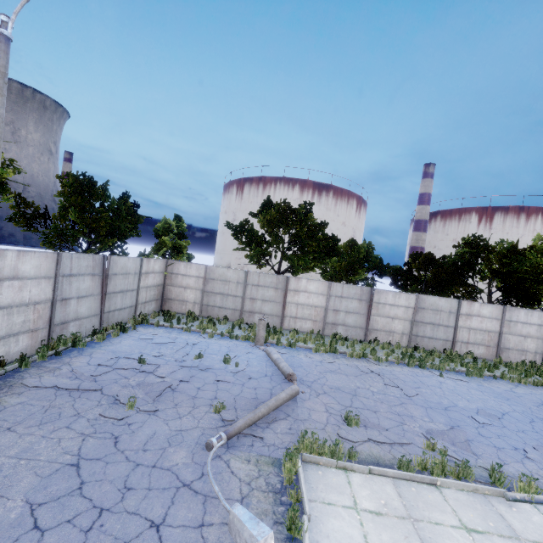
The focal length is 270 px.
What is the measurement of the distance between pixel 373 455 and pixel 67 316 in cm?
1203

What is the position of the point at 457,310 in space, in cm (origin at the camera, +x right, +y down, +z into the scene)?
(1251, 259, 1823)

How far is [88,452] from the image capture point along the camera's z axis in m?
5.62

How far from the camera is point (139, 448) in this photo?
19.5 ft

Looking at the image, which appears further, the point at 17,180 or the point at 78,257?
the point at 17,180

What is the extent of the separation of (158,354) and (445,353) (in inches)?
705

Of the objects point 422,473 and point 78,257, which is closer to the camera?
point 422,473

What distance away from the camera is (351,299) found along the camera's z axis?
61.2 feet

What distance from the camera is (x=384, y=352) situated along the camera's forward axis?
16.5 metres

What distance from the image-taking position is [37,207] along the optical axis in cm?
1526

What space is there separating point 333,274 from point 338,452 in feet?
64.9

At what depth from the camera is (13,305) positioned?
8.73m

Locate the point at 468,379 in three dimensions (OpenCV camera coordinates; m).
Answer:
(9.88, 5.42, 13.59)

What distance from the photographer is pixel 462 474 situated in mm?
6402

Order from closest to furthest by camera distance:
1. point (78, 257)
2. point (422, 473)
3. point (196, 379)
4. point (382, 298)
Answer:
point (422, 473) < point (196, 379) < point (78, 257) < point (382, 298)

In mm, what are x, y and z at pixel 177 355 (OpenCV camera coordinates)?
(-3963, 3533, 11477)

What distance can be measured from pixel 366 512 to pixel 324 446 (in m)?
1.49

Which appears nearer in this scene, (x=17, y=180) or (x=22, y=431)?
(x=22, y=431)

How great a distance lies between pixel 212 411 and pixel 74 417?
3.36 meters

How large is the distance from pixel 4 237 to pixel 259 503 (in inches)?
3763

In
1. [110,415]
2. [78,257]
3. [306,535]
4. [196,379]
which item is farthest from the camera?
[78,257]

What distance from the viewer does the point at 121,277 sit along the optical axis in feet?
46.8

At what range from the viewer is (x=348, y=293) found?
18.6m
